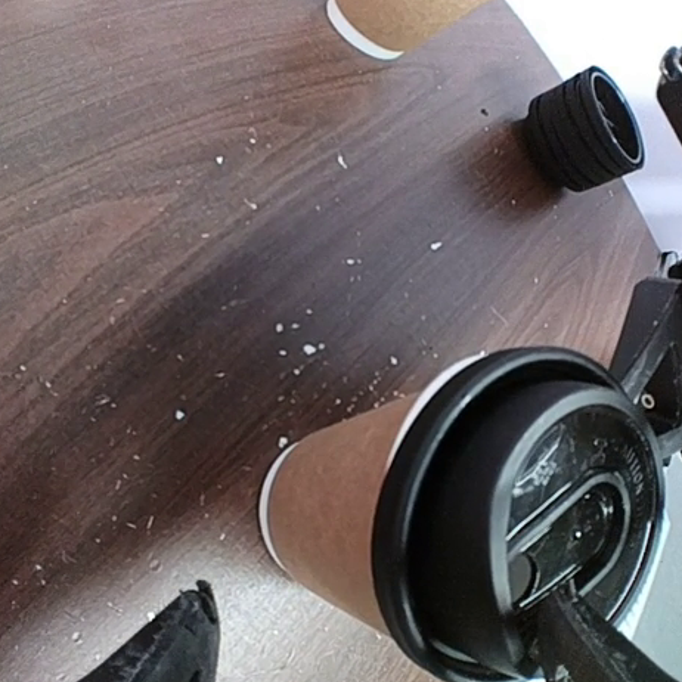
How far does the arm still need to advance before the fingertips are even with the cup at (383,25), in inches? The cup at (383,25) lies ahead of the gripper tips, along the gripper axis, by 9.5 in.
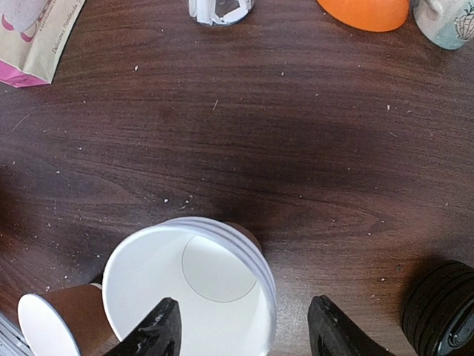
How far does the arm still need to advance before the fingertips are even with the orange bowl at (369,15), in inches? The orange bowl at (369,15) lies ahead of the gripper tips, along the gripper axis, by 7.0 in.
